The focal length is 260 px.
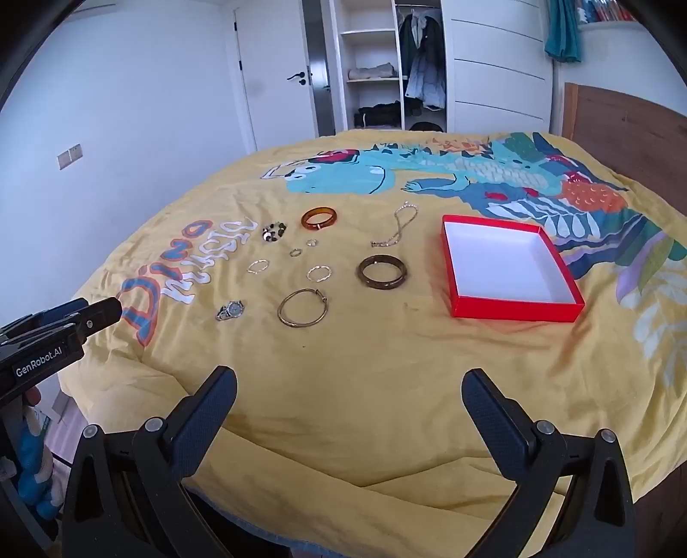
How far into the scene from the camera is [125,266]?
0.516m

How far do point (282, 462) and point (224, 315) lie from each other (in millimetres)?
233

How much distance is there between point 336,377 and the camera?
276mm

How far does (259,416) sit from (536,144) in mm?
1307

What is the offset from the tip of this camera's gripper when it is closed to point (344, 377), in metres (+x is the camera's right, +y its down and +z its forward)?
(-0.007, 0.054, 0.146)

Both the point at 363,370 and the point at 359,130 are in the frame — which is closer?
the point at 363,370

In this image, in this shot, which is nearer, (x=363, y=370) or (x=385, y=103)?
(x=363, y=370)

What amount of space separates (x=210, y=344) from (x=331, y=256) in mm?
242

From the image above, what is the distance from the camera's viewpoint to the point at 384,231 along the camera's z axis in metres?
0.487

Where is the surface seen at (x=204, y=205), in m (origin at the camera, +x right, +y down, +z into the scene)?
(-0.455, -0.276, 0.711)

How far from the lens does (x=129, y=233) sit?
118.7cm

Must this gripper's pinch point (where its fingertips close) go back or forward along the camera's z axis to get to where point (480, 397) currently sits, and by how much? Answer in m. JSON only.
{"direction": "back", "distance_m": 0.048}

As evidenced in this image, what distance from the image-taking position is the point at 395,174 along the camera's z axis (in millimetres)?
701

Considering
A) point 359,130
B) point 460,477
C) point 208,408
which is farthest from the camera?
point 359,130

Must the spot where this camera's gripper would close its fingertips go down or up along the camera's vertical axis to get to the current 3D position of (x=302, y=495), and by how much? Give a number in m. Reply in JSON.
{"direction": "down", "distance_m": 0.125}

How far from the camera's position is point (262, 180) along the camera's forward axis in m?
0.790

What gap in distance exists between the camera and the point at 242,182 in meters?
0.811

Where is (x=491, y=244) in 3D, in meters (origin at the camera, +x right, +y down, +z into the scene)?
(0.257, -0.088, 0.425)

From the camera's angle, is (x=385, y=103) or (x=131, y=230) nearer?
(x=131, y=230)

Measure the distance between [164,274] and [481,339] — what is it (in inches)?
22.05

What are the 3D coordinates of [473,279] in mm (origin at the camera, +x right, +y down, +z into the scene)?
(186, -20, 368)

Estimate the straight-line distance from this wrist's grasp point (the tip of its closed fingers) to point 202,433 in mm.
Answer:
79

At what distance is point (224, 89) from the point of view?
167.6 centimetres

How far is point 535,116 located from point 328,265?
1787mm

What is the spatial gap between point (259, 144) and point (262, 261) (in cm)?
230.7

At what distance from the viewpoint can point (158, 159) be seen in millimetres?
1284

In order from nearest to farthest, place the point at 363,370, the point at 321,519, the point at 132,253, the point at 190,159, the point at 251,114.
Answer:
1. the point at 321,519
2. the point at 363,370
3. the point at 132,253
4. the point at 190,159
5. the point at 251,114
